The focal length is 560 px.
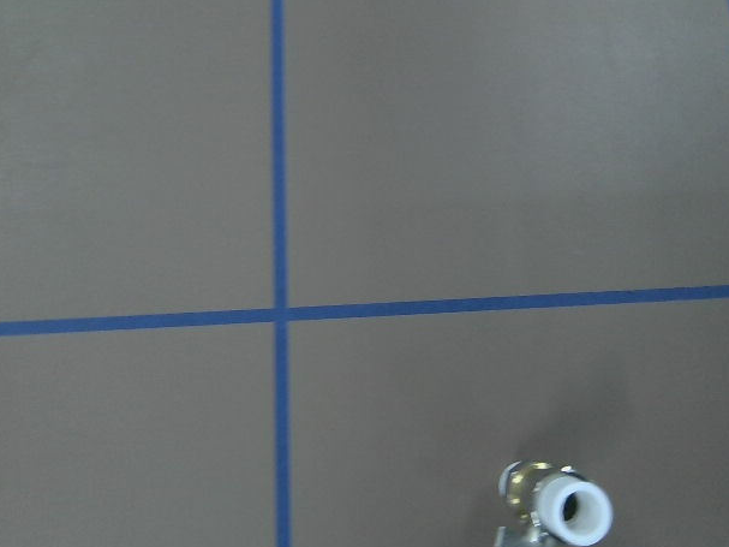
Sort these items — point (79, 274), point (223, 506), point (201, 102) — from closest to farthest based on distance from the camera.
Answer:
point (223, 506), point (79, 274), point (201, 102)

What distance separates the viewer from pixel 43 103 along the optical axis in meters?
0.442

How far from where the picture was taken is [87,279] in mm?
415

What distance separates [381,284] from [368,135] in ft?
0.404

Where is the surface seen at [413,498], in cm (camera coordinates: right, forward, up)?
(3.5, 39.6, -16.0)

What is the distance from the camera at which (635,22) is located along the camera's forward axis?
1.606ft

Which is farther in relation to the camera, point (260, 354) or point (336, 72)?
point (336, 72)

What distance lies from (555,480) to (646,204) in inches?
9.61

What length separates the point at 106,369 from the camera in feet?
1.318

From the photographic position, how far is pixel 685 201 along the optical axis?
17.97 inches

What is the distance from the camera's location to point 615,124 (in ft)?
1.533

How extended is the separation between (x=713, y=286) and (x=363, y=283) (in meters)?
0.278

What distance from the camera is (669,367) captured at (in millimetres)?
427

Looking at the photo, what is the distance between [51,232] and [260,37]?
229 mm

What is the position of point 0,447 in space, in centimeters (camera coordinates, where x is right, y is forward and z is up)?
(-25.6, 38.6, -12.3)

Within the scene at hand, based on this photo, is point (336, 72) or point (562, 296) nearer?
point (562, 296)

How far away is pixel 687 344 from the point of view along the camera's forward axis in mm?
431

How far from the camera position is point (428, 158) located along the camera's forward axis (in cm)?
45.1

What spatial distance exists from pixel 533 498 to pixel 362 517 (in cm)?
12.2

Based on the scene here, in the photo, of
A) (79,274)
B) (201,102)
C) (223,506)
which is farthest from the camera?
(201,102)

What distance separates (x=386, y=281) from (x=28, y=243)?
273 millimetres

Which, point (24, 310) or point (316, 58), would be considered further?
point (316, 58)

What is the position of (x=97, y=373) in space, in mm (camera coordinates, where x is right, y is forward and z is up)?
(-193, 401, -72)
